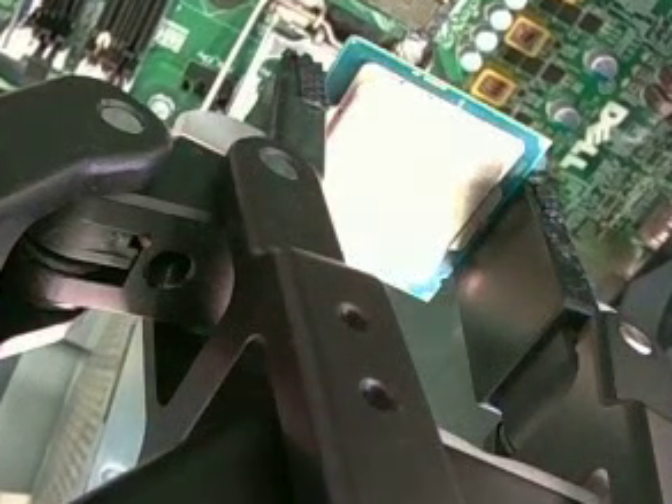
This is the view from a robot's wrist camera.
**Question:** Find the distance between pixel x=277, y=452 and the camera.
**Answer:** approximately 3.0 inches

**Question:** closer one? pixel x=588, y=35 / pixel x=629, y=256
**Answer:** pixel x=588, y=35

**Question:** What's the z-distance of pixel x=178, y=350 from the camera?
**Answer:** approximately 4.3 inches

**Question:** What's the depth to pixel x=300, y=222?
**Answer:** approximately 4.0 inches

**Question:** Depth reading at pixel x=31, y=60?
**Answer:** approximately 10.0 inches

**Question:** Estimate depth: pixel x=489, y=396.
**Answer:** approximately 5.2 inches

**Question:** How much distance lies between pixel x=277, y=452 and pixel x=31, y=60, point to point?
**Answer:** approximately 8.1 inches

